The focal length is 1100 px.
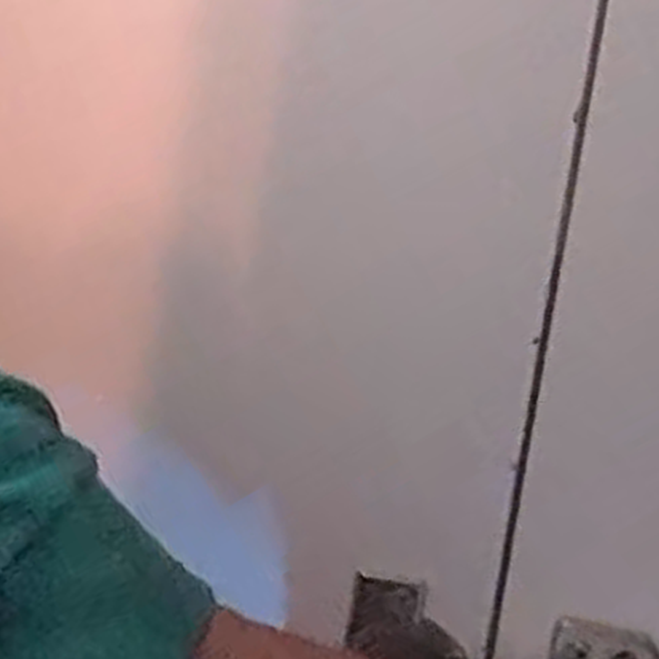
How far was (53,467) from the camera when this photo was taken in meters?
0.258

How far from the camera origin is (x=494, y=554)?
356 millimetres

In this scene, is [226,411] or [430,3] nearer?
[430,3]

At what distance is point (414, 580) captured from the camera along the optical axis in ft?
1.177

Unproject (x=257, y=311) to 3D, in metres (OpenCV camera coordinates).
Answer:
(-0.023, -0.006, 0.348)

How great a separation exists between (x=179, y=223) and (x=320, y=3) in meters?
0.082

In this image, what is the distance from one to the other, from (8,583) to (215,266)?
0.131 m

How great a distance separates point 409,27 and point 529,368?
4.36 inches

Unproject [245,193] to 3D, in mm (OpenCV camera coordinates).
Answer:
(-26, -43, 340)

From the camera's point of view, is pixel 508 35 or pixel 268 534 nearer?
pixel 508 35

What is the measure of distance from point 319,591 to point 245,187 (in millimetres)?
131

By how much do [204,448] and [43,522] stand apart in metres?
0.107

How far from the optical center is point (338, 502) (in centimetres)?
35.6

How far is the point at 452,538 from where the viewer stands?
1.163 ft

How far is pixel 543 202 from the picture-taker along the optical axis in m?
0.334

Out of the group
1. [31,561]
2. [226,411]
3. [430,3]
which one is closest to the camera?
[31,561]

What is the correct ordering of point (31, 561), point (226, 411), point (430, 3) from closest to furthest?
point (31, 561) < point (430, 3) < point (226, 411)

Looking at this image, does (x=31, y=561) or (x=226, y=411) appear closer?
(x=31, y=561)

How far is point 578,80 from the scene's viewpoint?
1.077 ft

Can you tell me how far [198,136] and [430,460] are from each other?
125mm

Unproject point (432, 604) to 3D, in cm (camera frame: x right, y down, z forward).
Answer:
(3.2, 8.5, 35.9)

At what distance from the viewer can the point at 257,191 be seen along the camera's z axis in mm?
339

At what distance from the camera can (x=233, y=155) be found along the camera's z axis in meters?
0.337
